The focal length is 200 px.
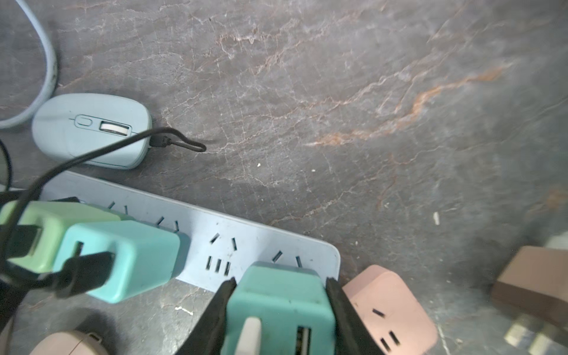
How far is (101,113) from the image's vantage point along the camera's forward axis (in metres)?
0.16

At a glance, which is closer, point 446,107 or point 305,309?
point 305,309

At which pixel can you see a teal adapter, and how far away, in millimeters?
(277, 300), 73 millimeters

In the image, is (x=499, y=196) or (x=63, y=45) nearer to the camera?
(x=499, y=196)

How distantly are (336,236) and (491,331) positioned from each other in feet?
0.38

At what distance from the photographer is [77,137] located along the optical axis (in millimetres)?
155

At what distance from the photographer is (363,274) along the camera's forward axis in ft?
0.46

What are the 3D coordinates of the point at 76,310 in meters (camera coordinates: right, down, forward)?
(-0.168, 0.104, 0.165)

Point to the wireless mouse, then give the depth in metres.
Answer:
[88, 129], 0.155 metres

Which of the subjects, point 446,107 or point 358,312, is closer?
point 358,312

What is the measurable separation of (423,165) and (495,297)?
0.304 ft

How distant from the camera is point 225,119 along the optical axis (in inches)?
7.21

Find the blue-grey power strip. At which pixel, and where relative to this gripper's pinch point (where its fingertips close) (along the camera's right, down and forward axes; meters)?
(261, 242), offset (-0.011, -0.013, 0.027)

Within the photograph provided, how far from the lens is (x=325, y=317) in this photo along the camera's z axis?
0.231 ft

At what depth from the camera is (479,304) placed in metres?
0.14

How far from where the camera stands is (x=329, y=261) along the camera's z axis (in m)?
0.12

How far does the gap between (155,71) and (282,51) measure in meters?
0.13

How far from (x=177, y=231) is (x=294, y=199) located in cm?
8.8

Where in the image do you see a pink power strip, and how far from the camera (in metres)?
(386, 303), 0.120 metres

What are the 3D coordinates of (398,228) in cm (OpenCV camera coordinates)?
(9.2, 3.7, 15.3)

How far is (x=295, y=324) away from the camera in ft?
0.23
